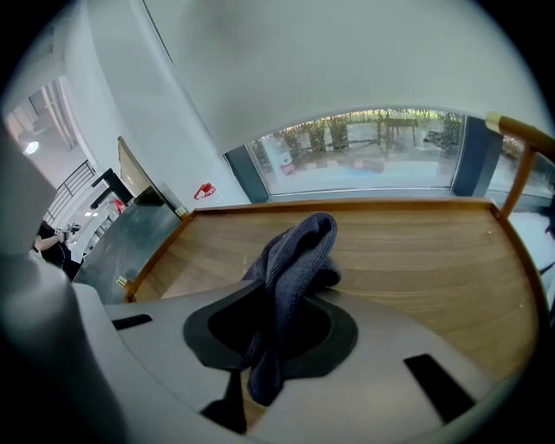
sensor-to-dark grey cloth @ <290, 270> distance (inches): 3.5
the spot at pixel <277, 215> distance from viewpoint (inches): 8.5
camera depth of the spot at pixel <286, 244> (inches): 3.9
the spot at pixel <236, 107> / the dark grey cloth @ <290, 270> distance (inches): 15.9
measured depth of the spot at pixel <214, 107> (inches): 11.7
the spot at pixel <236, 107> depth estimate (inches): 11.2
